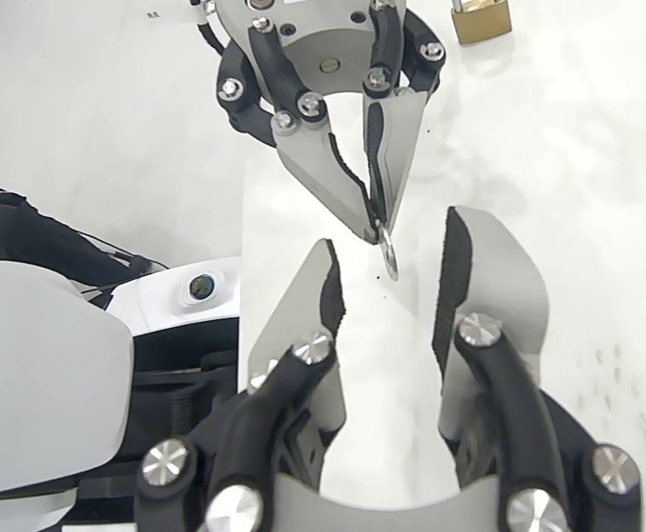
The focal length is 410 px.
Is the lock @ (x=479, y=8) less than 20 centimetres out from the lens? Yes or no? No
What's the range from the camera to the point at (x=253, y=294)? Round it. 35 centimetres
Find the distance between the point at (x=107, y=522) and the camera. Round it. 71 centimetres
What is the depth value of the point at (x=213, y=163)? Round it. 153 centimetres
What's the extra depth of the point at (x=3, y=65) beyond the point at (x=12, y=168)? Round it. 53 centimetres
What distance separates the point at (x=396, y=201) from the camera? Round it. 14 centimetres
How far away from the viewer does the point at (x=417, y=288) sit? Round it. 28 centimetres
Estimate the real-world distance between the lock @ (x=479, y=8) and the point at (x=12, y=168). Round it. 258 centimetres
